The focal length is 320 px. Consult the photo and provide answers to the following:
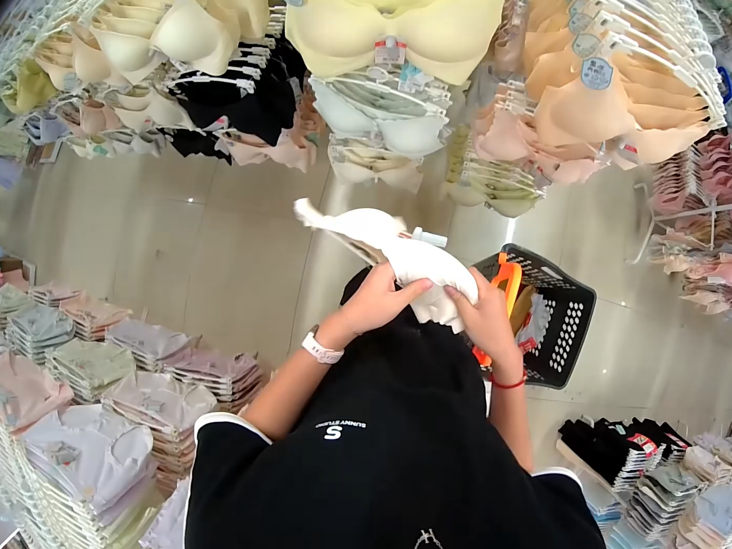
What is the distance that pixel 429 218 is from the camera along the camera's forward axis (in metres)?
1.495

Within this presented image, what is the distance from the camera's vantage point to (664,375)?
1.324 m

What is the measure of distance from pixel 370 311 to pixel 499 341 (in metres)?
0.163

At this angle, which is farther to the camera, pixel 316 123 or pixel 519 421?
pixel 316 123

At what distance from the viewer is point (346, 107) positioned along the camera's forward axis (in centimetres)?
63.0

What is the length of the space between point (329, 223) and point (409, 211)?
101.0 centimetres

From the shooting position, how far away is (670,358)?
133.9 cm

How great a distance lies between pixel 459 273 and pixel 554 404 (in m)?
1.537

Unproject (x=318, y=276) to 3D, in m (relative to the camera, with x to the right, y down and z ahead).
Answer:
(-0.218, 0.008, 1.461)

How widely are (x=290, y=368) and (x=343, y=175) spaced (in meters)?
0.798

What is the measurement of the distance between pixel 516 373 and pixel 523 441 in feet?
0.339

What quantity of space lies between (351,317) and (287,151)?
795 millimetres

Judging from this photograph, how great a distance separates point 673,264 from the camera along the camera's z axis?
89.2cm

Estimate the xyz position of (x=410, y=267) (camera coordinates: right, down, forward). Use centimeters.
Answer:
(5.1, -0.8, 37.2)

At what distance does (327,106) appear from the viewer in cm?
64.5

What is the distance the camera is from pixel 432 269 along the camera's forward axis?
0.368m

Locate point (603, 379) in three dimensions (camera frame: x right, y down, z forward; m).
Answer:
(1.319, 0.572, 1.368)

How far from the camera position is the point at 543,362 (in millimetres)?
1090

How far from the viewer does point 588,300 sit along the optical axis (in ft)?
3.115
